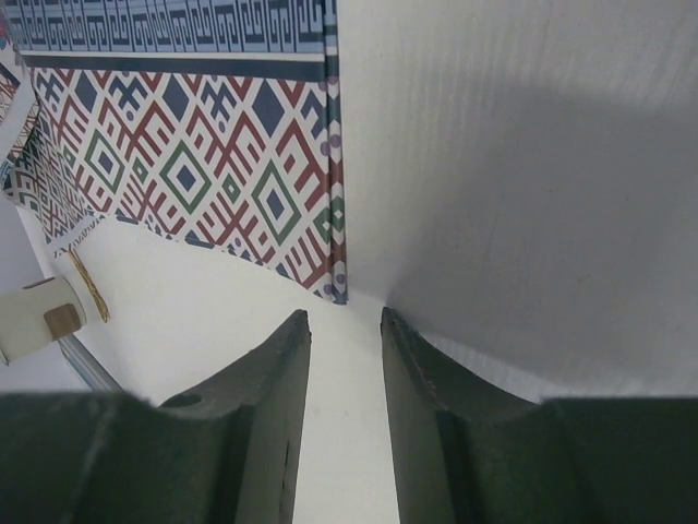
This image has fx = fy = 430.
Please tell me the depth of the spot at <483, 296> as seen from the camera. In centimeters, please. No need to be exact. 12
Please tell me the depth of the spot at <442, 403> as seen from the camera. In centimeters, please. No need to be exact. 7
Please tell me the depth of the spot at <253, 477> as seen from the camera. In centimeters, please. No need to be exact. 6
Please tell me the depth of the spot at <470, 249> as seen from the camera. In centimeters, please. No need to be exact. 12
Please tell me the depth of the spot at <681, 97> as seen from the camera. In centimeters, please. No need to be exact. 7
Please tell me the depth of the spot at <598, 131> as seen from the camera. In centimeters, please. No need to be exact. 8
